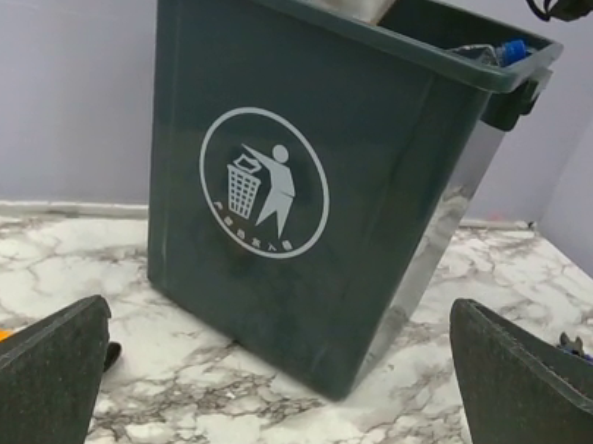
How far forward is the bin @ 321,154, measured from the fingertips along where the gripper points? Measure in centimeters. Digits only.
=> 25.0
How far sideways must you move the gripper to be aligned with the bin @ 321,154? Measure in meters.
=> 0.019 right
